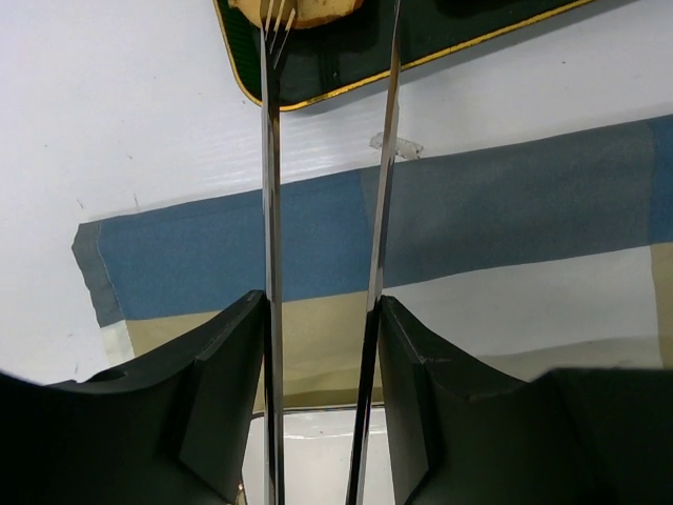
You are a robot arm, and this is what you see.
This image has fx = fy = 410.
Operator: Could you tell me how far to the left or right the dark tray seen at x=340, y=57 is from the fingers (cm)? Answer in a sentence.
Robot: The lateral move that lines the hand up with the dark tray seen at x=340, y=57 is 0.7 cm right.
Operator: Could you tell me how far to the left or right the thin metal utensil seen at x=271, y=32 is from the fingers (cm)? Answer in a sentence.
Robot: The lateral move that lines the hand up with the thin metal utensil seen at x=271, y=32 is 2.9 cm left.
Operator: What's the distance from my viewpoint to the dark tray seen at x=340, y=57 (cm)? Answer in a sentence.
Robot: From the viewpoint of this photo, the dark tray seen at x=340, y=57 is 23.0 cm away.
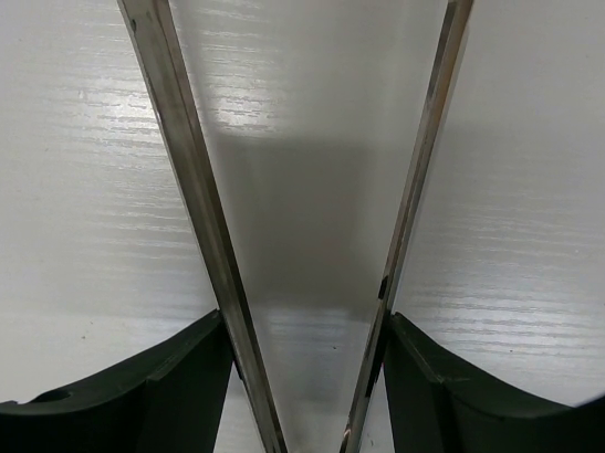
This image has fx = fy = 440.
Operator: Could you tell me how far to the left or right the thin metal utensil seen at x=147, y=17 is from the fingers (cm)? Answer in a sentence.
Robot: The lateral move that lines the hand up with the thin metal utensil seen at x=147, y=17 is 3.9 cm left.
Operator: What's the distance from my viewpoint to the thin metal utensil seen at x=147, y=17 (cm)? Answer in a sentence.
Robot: From the viewpoint of this photo, the thin metal utensil seen at x=147, y=17 is 11.0 cm away.
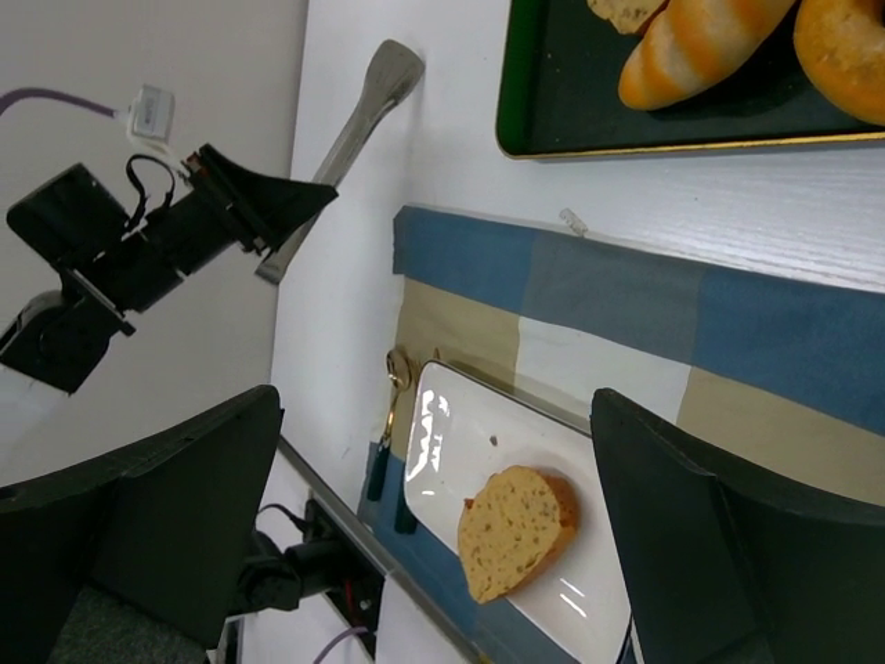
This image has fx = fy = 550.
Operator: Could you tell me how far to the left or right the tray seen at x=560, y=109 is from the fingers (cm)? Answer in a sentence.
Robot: The lateral move that lines the hand up with the tray seen at x=560, y=109 is 8.4 cm right.
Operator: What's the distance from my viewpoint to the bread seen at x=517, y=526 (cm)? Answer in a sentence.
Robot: From the viewpoint of this photo, the bread seen at x=517, y=526 is 39.2 cm away.
